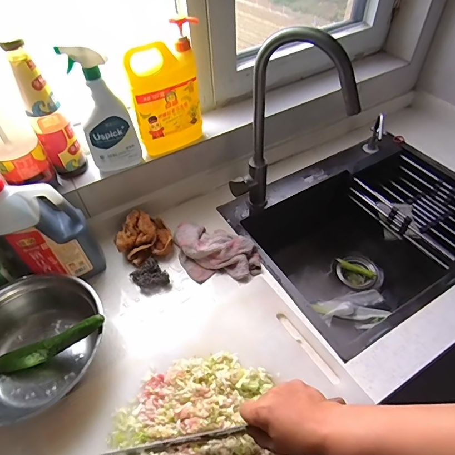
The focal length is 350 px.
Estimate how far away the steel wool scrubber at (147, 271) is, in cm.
74.0
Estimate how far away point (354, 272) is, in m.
0.998
